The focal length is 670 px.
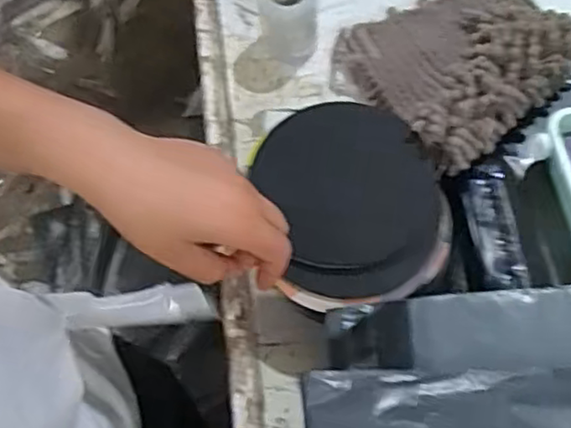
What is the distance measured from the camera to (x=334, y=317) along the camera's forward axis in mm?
450

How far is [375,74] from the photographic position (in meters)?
0.572

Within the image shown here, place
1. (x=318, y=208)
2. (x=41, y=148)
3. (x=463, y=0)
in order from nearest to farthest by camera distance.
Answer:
(x=41, y=148), (x=318, y=208), (x=463, y=0)

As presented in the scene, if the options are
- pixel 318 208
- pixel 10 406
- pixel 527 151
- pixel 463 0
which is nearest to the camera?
pixel 10 406

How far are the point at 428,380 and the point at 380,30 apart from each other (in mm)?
322

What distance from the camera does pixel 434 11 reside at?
1.949ft

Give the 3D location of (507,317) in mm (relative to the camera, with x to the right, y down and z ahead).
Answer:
(147, 68, 434)

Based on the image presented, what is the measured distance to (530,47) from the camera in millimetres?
507

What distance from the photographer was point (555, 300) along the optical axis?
435 mm

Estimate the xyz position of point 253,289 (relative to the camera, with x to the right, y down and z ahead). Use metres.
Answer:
(-0.023, 0.057, 0.512)

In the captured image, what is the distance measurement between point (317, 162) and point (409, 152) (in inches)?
2.67

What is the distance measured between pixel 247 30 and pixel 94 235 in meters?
0.619

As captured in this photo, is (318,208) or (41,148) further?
(318,208)

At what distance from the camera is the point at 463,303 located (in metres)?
0.441

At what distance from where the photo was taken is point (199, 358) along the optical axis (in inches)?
40.53

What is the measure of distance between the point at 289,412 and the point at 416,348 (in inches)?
4.22

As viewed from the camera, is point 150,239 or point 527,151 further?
point 527,151

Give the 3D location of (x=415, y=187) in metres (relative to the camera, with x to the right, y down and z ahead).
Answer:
(0.090, -0.019, 0.459)

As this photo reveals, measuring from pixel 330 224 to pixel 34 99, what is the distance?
0.642 ft

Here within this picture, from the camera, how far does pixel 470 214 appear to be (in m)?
0.496

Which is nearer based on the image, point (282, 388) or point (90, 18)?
point (282, 388)

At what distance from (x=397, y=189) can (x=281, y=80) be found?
7.65 inches

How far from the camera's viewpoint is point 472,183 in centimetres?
50.1
